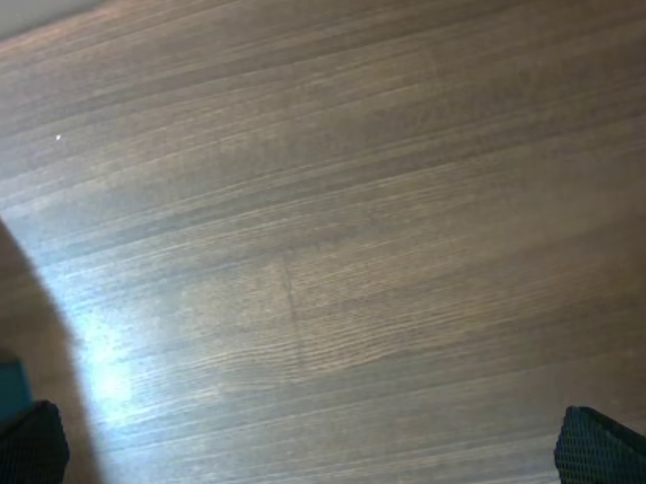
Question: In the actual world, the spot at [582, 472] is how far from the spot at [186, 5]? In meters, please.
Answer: about 0.491 m

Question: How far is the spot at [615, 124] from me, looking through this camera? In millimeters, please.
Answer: about 409 mm

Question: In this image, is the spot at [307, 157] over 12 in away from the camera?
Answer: yes

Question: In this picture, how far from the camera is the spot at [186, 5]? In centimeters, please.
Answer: about 46.8 cm

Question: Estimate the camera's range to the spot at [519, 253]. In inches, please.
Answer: about 15.9 in

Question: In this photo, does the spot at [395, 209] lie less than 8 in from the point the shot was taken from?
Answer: no

